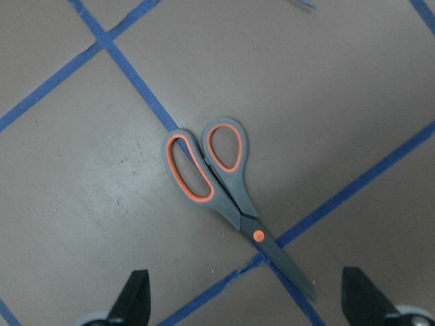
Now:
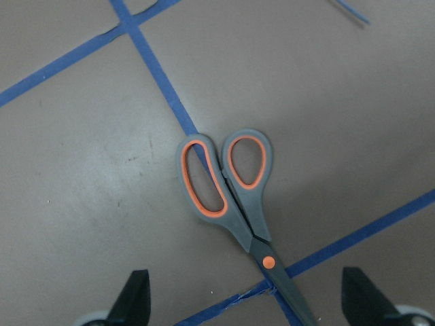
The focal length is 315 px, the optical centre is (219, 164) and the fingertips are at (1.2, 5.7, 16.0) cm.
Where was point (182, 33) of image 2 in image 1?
[152, 42]
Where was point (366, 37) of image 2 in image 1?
[315, 21]
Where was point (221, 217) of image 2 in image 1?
[210, 201]
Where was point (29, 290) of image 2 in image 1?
[49, 292]
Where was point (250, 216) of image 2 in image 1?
[235, 196]
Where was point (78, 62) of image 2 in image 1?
[64, 81]
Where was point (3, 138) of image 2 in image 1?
[7, 158]
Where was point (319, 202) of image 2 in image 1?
[296, 175]
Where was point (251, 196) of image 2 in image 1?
[234, 178]
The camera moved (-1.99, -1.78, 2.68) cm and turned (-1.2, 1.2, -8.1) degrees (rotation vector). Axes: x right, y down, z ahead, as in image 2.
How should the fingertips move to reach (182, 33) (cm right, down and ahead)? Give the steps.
Same point in image 1: (152, 42)
Lens distortion: small
Corrected for the turn = (152, 42) rotated by (1.2, -1.2, 8.1) degrees = (163, 25)
Parallax in x = 163 - 182 = -19 px
Pixels from centre = 163 - 219 = -56 px
Depth = (focal length * move right - pixels from centre * move ahead) / parallax = (315 * (-1.99) - (-56) * 2.68) / (-19) = (-626.85 - (-150.08)) / (-19) = -476.77 / (-19) = 25.1 cm
Right of the camera = (x - centre x) * depth / focal length = (182 - 219) * 25.1 / 315 = -2.9 cm
Down from the camera = (y - centre y) * depth / focal length = (33 - 164) * 25.1 / 315 = -10.4 cm
From the fingertips = (right, down, depth) - fingertips = (-2.9, -10.4, 25.1) - (1.2, 5.7, 16.0) = (-4.1, -16.1, 9.1) cm
Between the fingers? no
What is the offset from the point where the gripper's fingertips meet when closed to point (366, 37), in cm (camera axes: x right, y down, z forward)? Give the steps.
Same point in image 1: (315, 21)
Lens distortion: small
Corrected for the turn = (315, 21) rotated by (1.2, -1.2, 8.1) degrees = (328, 29)
Parallax in x = 328 - 366 = -38 px
Pixels from centre = 328 - 219 = 109 px
Depth = (focal length * move right - pixels from centre * move ahead) / parallax = (315 * (-1.99) - 109 * 2.68) / (-38) = (-626.85 - 292.12) / (-38) = -918.97 / (-38) = 24.2 cm
Right of the camera = (x - centre x) * depth / focal length = (366 - 219) * 24.2 / 315 = 11.3 cm
Down from the camera = (y - centre y) * depth / focal length = (37 - 164) * 24.2 / 315 = -9.8 cm
From the fingertips = (right, down, depth) - fingertips = (11.3, -9.8, 24.2) - (1.2, 5.7, 16.0) = (10.1, -15.5, 8.2) cm
Between the fingers? no
